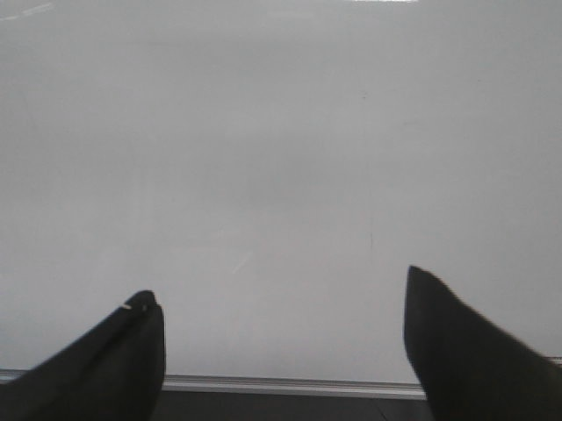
estimated depth of the spot at 388,121 = 0.312m
camera depth of the spot at 520,203 = 0.329m
Euclidean distance the spot at 518,190 to the spot at 551,238 = 0.051m
